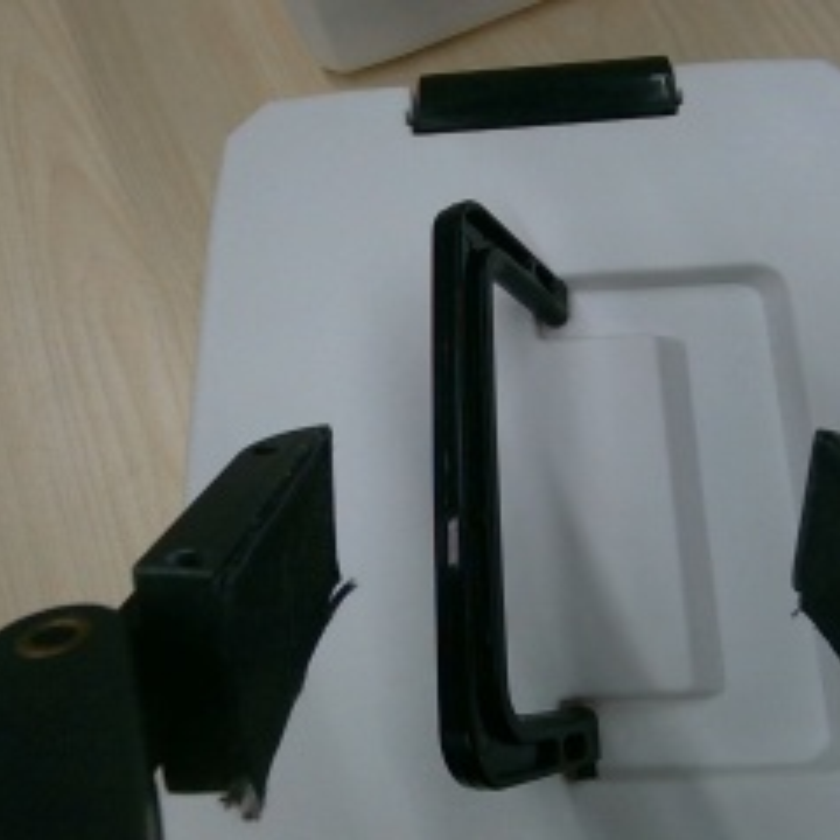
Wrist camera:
Prompt: Does dragging the lid leftward take it away from the middle of the image?
Response: No.

Prompt: If I poke the left side of the black latch clip, as seen in the image, does it move closer to the lid?
Response: Yes.

Prompt: Should the photographer's focus distance for the lid be set nearer or farther compared with that for the raised black handle?
Response: Farther.

